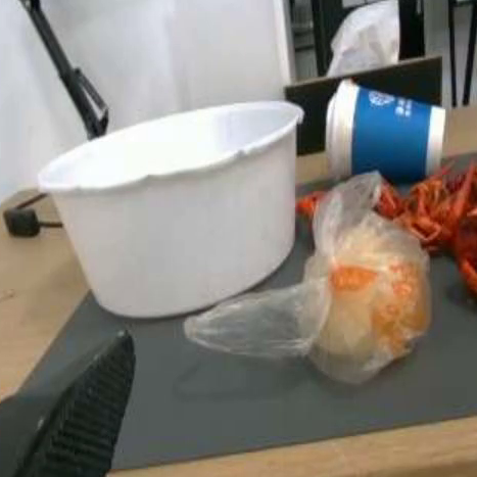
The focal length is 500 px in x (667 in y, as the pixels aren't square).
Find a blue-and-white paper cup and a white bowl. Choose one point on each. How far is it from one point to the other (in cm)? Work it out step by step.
Blue-and-white paper cup: pixel (378, 131), depth ≈ 53.0 cm
White bowl: pixel (178, 202), depth ≈ 35.2 cm
Offset across the image ≈ 18.8 cm
Depth offset = 53.0 - 35.2 = 17.8 cm
Straight-line distance = sqrt(offset across the image^2 + depth offset^2) = sqrt(18.8^2 + 17.8^2) = 25.9 cm
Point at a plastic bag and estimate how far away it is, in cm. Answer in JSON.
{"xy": [358, 309], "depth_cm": 27.7}
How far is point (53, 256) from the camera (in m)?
0.576
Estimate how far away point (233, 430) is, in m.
0.281
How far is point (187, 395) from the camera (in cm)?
31.3
